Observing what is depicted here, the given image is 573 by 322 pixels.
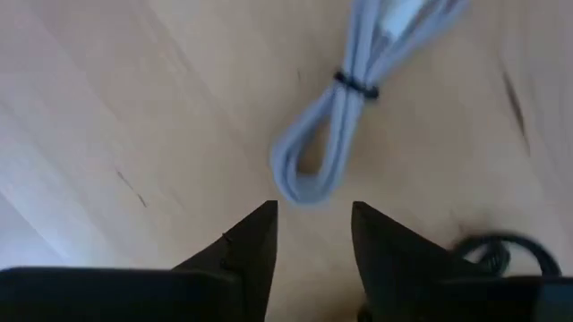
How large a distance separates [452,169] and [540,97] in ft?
0.136

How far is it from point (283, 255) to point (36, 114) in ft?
0.486

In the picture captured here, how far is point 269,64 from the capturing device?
0.399 feet

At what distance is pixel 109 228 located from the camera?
0.541 ft

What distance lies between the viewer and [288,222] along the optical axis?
147 mm

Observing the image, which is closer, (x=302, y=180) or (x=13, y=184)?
(x=302, y=180)

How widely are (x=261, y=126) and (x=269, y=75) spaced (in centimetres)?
2.3

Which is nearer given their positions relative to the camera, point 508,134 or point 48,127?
point 508,134

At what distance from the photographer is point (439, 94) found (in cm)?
11.7

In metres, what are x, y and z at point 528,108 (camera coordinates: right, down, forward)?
(0.096, -0.022, 0.114)

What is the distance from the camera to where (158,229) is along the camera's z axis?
161 millimetres

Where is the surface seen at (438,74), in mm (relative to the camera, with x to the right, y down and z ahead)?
(60, -36, 115)

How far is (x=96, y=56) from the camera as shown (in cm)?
13.3

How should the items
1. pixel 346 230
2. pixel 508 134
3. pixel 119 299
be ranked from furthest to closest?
pixel 346 230 → pixel 508 134 → pixel 119 299

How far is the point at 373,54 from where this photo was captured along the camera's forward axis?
109 millimetres

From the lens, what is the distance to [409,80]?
0.383ft

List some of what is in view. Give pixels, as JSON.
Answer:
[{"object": "silvery-grey cable", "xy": [336, 134]}, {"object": "black coiled cable", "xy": [497, 246]}]

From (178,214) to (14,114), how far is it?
100 millimetres
